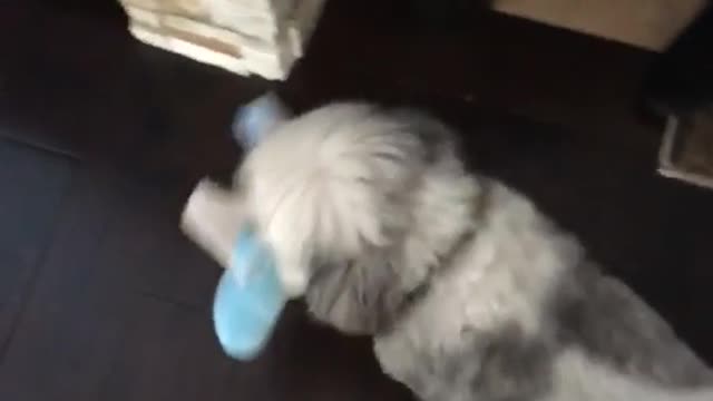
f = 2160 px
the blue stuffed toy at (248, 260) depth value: 179 cm
